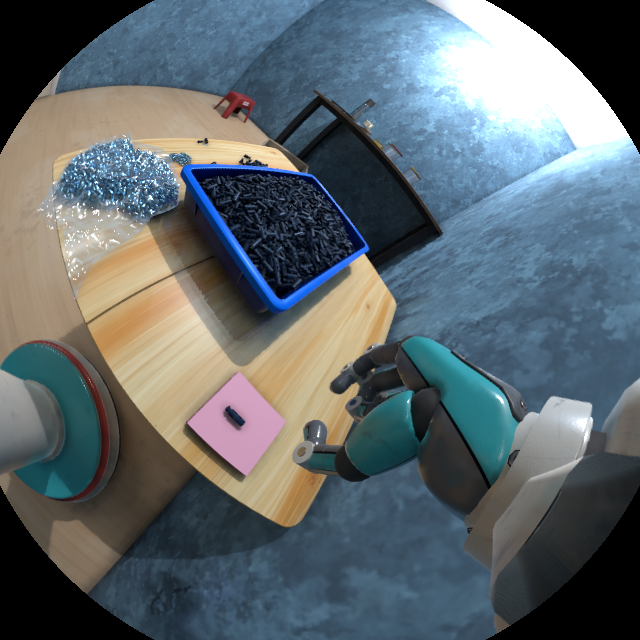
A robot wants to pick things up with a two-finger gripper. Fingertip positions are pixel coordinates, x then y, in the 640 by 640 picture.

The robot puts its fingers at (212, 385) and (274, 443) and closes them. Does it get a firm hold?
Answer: Yes

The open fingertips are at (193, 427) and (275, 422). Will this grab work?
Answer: No

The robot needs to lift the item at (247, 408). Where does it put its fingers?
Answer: [[207, 390], [269, 451]]

